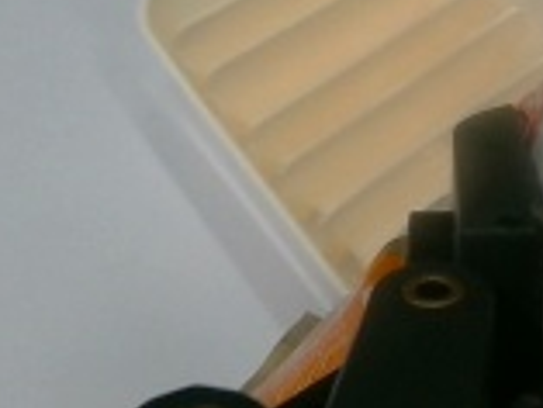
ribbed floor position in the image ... (378, 50)
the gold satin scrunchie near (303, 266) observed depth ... Can't see any gold satin scrunchie.
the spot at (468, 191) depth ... 8.6 centimetres.
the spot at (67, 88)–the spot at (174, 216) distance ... 8.6 centimetres.
